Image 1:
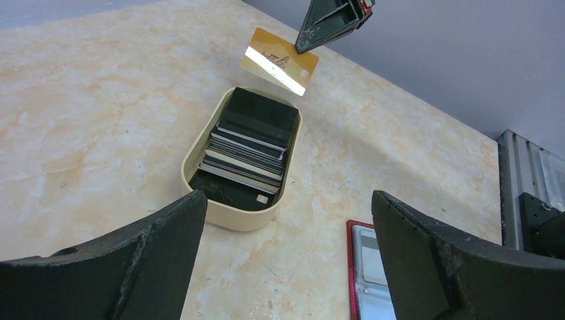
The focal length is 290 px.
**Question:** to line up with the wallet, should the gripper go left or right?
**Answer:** right

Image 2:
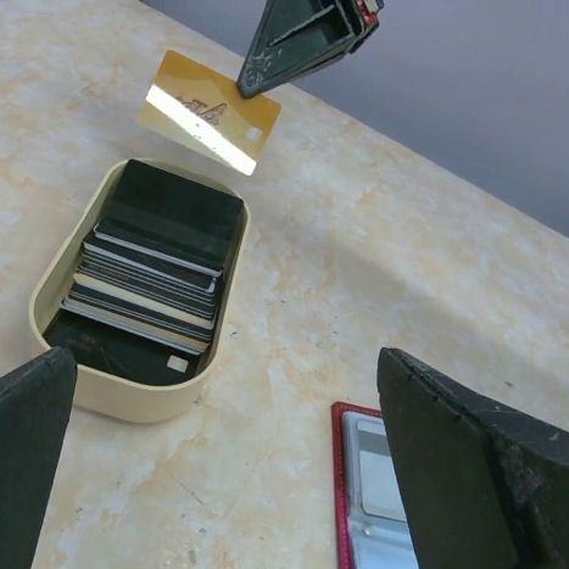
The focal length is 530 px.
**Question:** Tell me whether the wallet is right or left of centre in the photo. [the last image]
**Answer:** right

